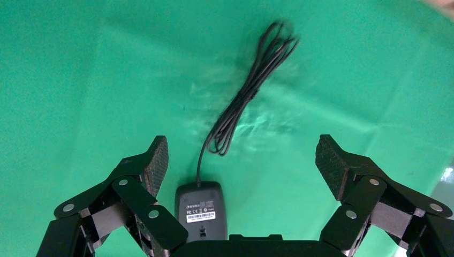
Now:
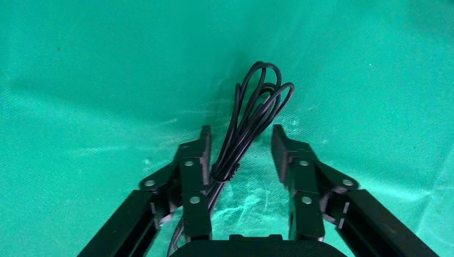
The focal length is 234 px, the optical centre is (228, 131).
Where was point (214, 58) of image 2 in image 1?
[242, 29]
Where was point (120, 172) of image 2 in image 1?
[176, 101]
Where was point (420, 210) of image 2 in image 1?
[363, 143]
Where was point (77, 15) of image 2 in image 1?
out of view
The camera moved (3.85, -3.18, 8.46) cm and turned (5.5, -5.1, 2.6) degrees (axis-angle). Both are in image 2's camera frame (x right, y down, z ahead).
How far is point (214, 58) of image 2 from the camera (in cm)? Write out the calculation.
In image 1: (242, 29)
Lens distortion: small
Without the rotation = (242, 29) rotated by (-5.5, 5.1, -2.6) degrees = (258, 53)
Disparity in x = 258 − 214 = 44 px
Pixels from centre = 258 − 228 = 30 px
Depth = (focal length × move right − pixels from centre × move ahead) ÷ disparity = (234 × 3.85 − 30 × 8.46) ÷ 44 = (900.9 − 253.8) ÷ 44 = 647.1 ÷ 44 = 14.7 cm
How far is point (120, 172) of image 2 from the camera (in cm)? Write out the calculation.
In image 1: (176, 101)
Lens distortion: small
Without the rotation = (176, 101) rotated by (-5.5, 5.1, -2.6) degrees = (197, 126)
Disparity in x = 197 − 120 = 77 px
Pixels from centre = 197 − 228 = -31 px
Depth = (focal length × move right − pixels from centre × move ahead) ÷ disparity = (234 × 3.85 − (-31) × 8.46) ÷ 77 = (900.9 − (-262.26)) ÷ 77 = 1163.16 ÷ 77 = 15.1 cm
